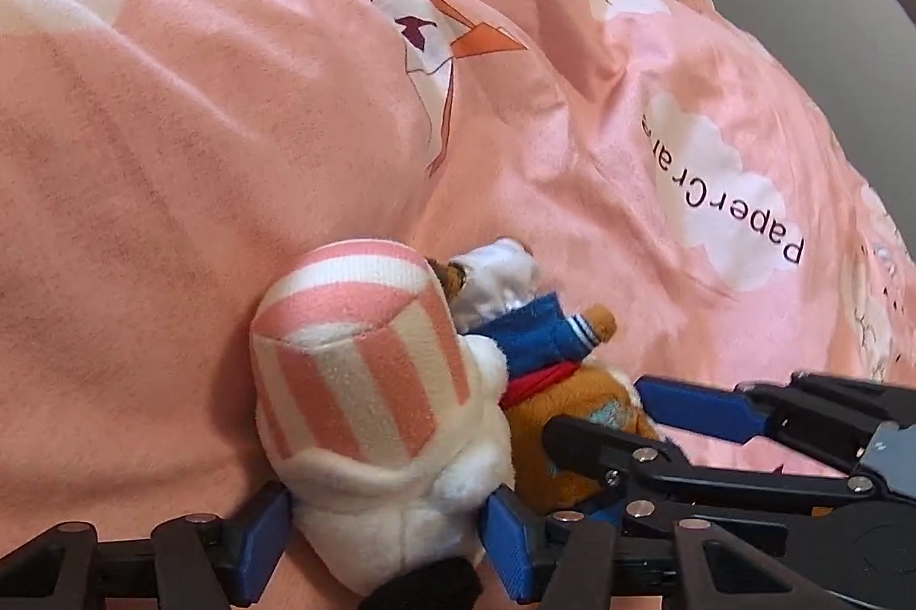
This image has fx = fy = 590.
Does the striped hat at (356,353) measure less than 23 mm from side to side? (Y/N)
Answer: N.
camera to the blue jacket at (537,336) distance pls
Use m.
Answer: About 0.196 m.
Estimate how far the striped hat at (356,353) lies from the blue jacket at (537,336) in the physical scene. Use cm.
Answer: About 9.1 cm.
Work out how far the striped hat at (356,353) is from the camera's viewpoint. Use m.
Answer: About 0.127 m.
